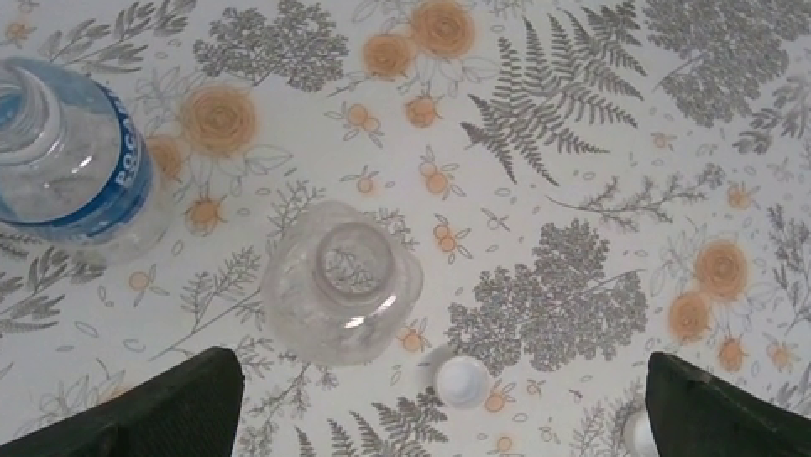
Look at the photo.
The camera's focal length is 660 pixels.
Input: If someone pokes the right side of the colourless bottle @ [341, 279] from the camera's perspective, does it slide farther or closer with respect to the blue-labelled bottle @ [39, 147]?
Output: closer
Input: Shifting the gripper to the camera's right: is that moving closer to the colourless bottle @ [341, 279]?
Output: no
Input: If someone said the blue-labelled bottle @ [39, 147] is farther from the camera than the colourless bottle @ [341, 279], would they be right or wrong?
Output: wrong
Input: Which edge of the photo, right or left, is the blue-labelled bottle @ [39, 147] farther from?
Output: right
